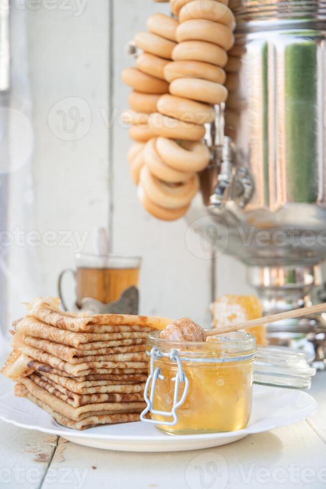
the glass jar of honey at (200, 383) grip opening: 8.2 cm
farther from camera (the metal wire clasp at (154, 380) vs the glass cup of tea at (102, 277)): the glass cup of tea
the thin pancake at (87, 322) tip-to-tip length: 11.2 cm
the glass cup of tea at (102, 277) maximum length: 9.7 cm
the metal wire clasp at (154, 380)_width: 3.2 cm
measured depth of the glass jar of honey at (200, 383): 65.6 cm
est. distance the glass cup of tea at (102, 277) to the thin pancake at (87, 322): 33.7 cm
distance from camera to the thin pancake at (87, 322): 68.7 cm
